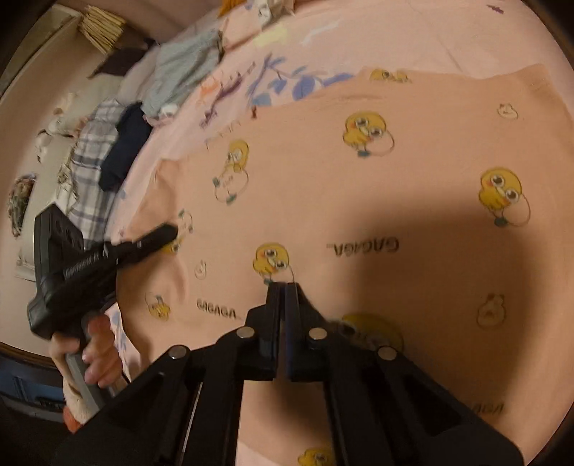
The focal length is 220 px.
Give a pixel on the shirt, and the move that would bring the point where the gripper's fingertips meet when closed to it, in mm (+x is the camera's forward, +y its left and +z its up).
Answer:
(358,214), offset (-29, -32, 46)

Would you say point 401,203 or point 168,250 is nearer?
point 401,203

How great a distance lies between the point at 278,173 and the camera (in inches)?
5.26

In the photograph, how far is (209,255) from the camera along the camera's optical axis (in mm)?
157

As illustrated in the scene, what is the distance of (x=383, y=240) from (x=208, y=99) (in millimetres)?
350

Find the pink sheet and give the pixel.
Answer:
[412, 36]

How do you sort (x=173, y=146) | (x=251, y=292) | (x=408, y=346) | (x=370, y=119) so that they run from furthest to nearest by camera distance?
(x=173, y=146), (x=251, y=292), (x=370, y=119), (x=408, y=346)

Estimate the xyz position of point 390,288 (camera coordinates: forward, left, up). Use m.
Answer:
(0.085, -0.043, -0.023)

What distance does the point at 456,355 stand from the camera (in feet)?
0.198

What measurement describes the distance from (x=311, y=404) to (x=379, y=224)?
9.2cm

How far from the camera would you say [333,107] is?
122mm

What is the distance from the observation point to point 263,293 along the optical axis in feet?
0.399

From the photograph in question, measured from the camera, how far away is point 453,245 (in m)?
0.073

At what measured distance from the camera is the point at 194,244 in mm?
171

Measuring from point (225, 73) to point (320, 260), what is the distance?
1.210 ft

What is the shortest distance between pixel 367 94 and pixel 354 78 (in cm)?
2.8

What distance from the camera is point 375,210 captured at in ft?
0.315

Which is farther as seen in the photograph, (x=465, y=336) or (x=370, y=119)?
(x=370, y=119)

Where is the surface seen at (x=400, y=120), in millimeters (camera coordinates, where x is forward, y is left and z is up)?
(96, -60, 62)
